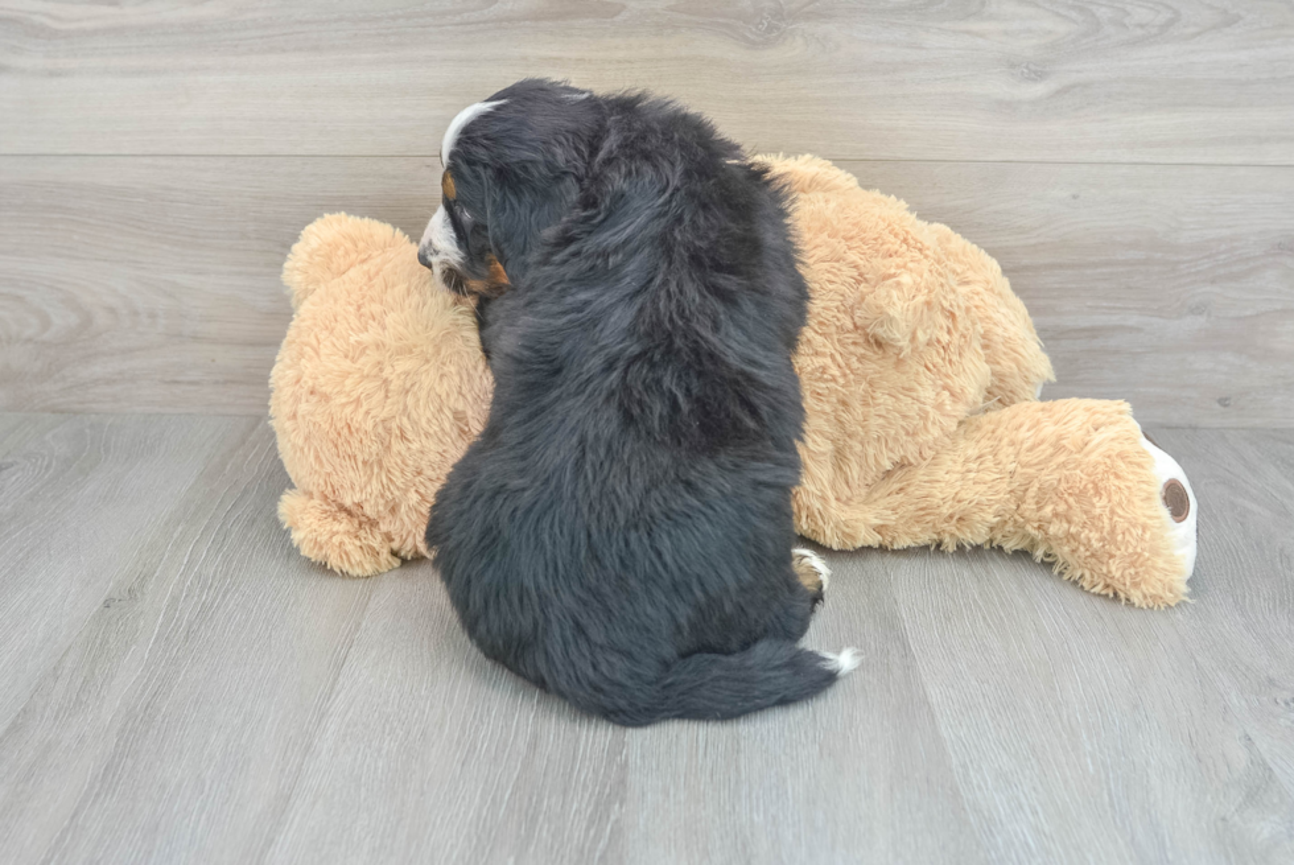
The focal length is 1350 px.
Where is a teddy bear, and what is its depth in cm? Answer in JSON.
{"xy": [858, 367], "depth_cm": 85.4}
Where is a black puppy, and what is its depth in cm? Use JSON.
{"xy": [625, 408], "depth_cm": 71.6}
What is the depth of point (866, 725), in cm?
75.0
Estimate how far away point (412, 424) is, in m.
0.866
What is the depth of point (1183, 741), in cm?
74.2
